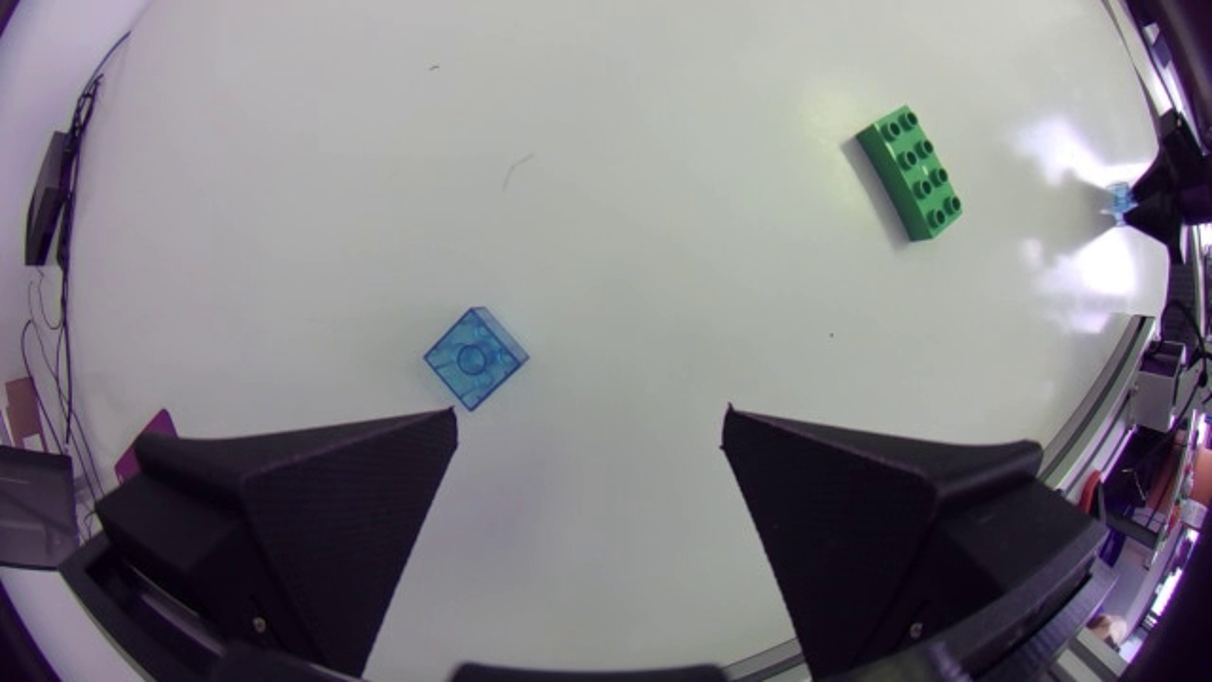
Query: How far apart, point to point, are the small blue brick located at x=476, y=357 and the green brick located at x=909, y=173 (inches)? Round it. Leave out the unit.
Result: 9
Query: width check, the small blue brick located at x=476, y=357 vs 0.78 inches: is it wider
(yes/no)
Result: yes
Query: Camera-to-small blue brick located at x=476, y=357 range (inches)? Round it. Leave out the unit.
Result: 7
Query: Give me the depth of the green brick located at x=909, y=173. Report lengths in inches. Round it. Leave out the unit.
Result: 6
